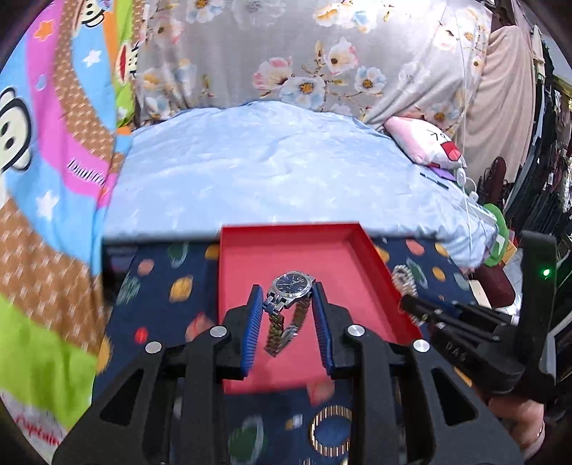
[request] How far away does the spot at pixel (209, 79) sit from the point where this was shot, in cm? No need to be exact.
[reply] 78 cm or so.
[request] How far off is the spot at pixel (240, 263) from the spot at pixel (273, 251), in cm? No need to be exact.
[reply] About 6 cm.
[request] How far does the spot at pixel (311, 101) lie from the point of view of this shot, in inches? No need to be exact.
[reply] 37 in.
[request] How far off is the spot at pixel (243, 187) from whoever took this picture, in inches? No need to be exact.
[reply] Estimated at 18 in.
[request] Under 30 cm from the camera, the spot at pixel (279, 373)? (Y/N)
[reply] Y
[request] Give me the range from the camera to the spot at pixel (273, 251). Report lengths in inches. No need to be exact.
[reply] 15 in or so.
